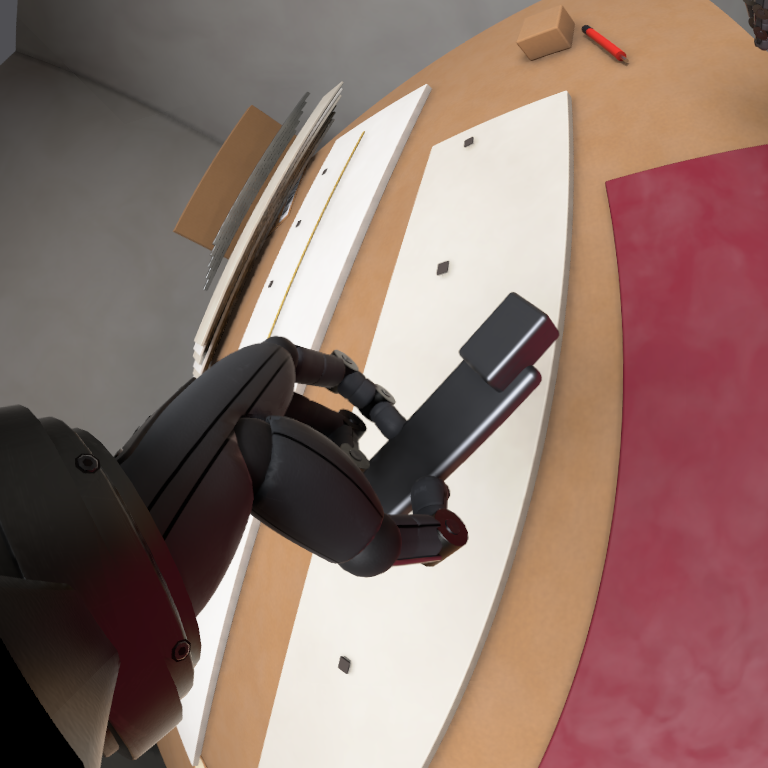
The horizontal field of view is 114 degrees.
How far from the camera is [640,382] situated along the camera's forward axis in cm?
22.7

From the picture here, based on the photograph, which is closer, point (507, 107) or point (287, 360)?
point (287, 360)

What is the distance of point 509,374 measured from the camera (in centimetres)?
12.1

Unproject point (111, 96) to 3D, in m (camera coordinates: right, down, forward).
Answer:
(-1.494, -1.576, 1.303)

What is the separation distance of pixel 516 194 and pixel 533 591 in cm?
37.8

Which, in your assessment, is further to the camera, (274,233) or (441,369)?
(274,233)

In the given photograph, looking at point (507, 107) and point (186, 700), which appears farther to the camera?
point (186, 700)

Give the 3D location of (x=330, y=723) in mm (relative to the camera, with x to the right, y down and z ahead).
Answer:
(-59, 373, 304)

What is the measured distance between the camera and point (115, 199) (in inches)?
55.40

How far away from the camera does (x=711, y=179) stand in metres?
0.204

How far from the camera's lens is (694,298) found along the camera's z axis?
8.16 inches

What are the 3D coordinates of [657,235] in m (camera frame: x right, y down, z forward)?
(0.221, -0.120, 0.239)

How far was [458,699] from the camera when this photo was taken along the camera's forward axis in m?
0.235

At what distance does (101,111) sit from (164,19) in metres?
0.651

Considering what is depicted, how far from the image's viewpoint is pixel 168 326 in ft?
5.295

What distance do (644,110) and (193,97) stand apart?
2.097m

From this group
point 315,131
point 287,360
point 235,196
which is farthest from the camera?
point 235,196

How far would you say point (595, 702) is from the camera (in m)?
0.165

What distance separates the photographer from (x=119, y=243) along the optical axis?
143.9cm

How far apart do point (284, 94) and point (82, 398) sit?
1679mm

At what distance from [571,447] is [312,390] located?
0.397 metres

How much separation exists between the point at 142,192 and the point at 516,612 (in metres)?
2.144

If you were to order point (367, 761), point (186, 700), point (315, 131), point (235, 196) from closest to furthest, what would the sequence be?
point (367, 761) < point (186, 700) < point (315, 131) < point (235, 196)
